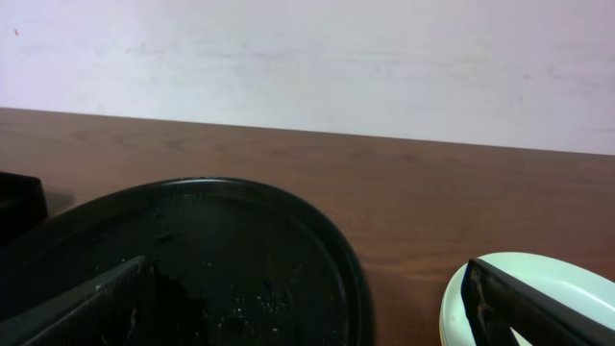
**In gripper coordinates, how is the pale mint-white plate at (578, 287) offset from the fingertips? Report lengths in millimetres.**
Right: 245mm; down: 140mm; forward: 140mm.

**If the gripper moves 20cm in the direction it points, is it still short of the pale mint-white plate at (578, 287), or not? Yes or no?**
No.

